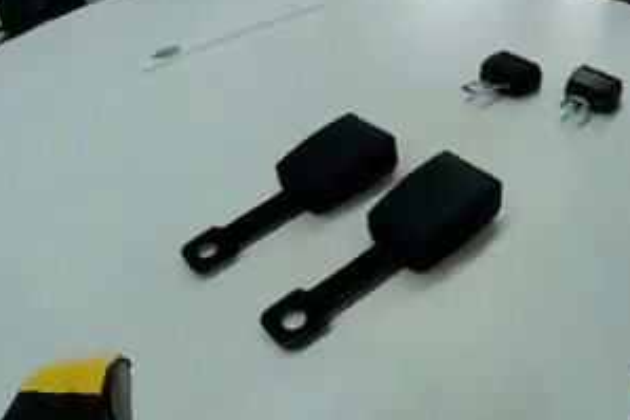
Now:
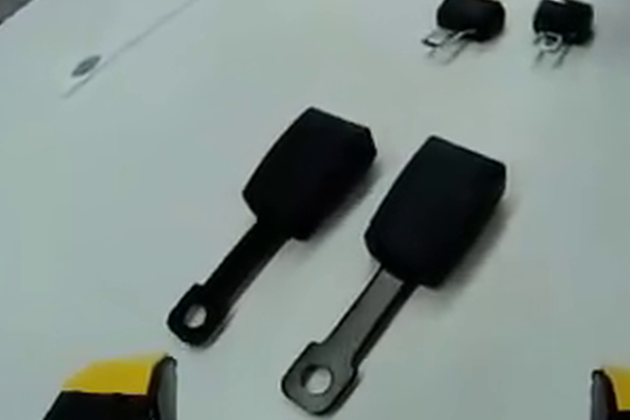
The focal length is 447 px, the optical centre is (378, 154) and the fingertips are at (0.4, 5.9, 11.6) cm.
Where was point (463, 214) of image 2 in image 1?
[457, 216]
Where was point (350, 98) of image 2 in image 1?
[389, 120]
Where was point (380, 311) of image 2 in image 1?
[365, 279]
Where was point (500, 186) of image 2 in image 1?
[496, 200]
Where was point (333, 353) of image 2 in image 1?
[314, 302]
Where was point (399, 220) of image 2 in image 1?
[400, 211]
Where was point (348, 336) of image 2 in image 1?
[331, 292]
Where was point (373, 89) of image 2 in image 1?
[413, 117]
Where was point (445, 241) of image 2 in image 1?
[436, 235]
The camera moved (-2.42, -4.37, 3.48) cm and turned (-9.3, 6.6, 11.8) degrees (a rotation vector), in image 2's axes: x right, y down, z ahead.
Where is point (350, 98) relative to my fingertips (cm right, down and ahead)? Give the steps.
In image 1: (389, 120)
Lens distortion: small
With the camera's turn undone = (389, 120) rotated by (9.3, -6.6, -11.8) degrees = (322, 49)
Parallax in y = 49 - 98 = -49 px
Pixels from centre = 49 - 154 = -105 px
Depth = (focal length · move down - pixels from centre · move ahead) / parallax = (447 · (-4.37) - (-105) · 3.48) / (-49) = (-1953.39 - (-365.4)) / (-49) = -1587.99 / (-49) = 32.4 cm
Right of the camera = (x - centre x) · depth / focal length = (350 - 378) · 32.4 / 447 = -2.0 cm
Down from the camera = (y - centre y) · depth / focal length = (98 - 154) · 32.4 / 447 = -4.1 cm
From the fingertips = (right, down, depth) - fingertips = (-2.0, -4.1, 32.4) - (0.4, 5.9, 11.6) = (-2.4, -10.0, 20.8) cm
Is that point where the fingertips would close? no
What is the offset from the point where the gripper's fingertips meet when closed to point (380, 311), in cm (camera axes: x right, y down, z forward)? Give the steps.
In image 1: (365, 279)
Lens distortion: small
With the camera's turn undone = (365, 279) rotated by (9.3, -6.6, -11.8) degrees = (333, 210)
Parallax in y = 210 - 311 = -101 px
Pixels from centre = 210 - 154 = 56 px
Depth = (focal length · move down - pixels from centre · move ahead) / parallax = (447 · (-4.37) - 56 · 3.48) / (-101) = (-1953.39 - 194.88) / (-101) = -2148.27 / (-101) = 21.3 cm
Right of the camera ≈ 0.1 cm
Down from the camera ≈ 7.7 cm
From the fingertips = (right, down, depth) - fingertips = (0.1, 7.7, 21.3) - (0.4, 5.9, 11.6) = (-0.3, 1.8, 9.7) cm
Is that point where the fingertips would close? no
